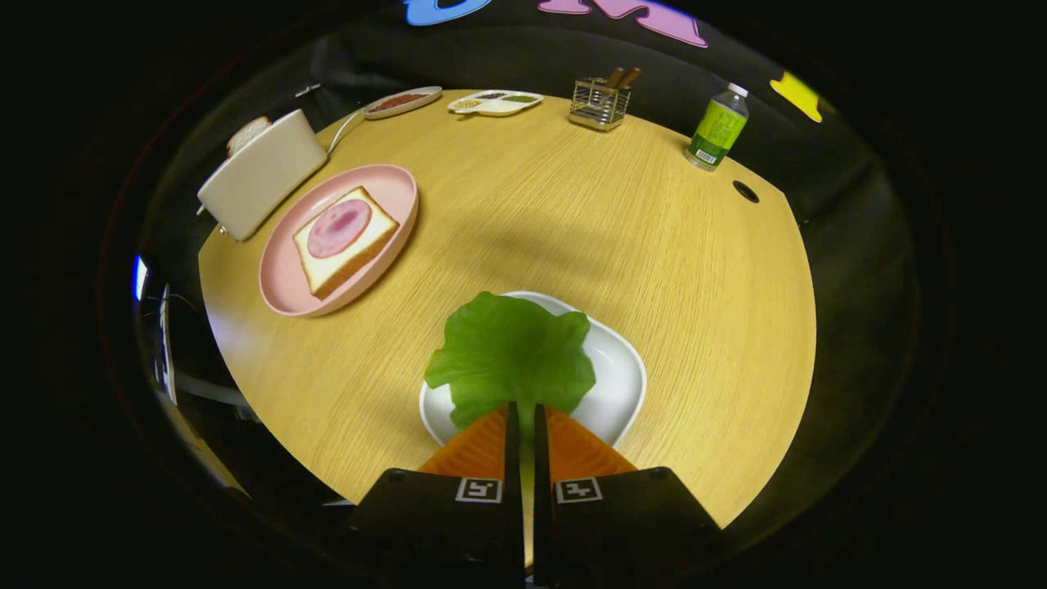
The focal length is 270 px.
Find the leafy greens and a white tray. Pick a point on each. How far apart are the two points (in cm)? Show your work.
Leafy greens: pixel (510, 356), depth ≈ 16.8 cm
White tray: pixel (623, 378), depth ≈ 18.3 cm
Difference in the image plane ≈ 8.5 cm
Depth difference = 18.3 - 16.8 = 1.5 cm
Distance = sqrt(difference in the image plane^2 + depth difference^2) = sqrt(8.5^2 + 1.5^2) = 8.6 cm
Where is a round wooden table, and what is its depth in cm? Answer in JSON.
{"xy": [572, 229], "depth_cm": 24.8}
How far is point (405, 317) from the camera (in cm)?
21.2
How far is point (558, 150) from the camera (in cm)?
30.7
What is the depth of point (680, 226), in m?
0.254
